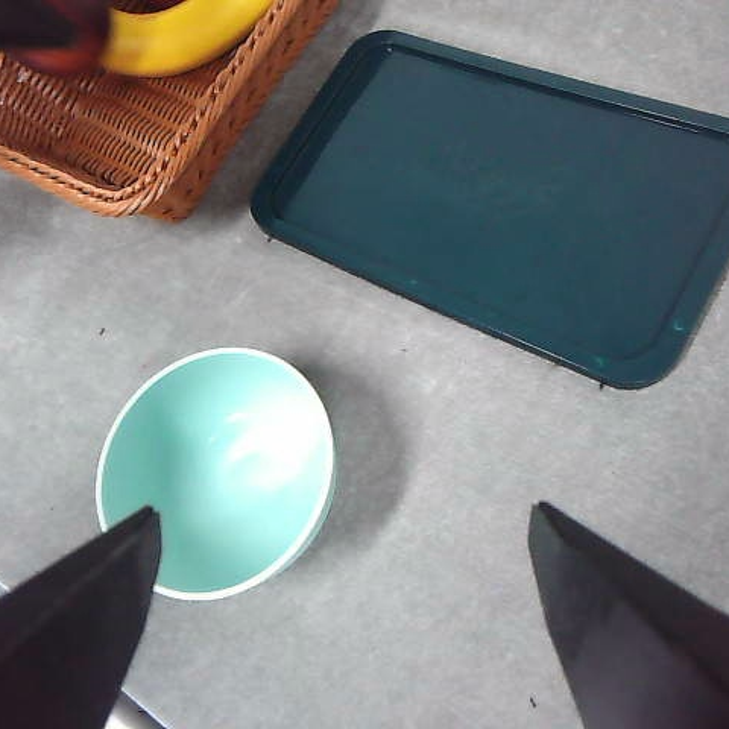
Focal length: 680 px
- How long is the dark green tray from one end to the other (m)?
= 0.269
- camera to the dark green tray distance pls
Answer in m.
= 0.389
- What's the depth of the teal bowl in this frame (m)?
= 0.379
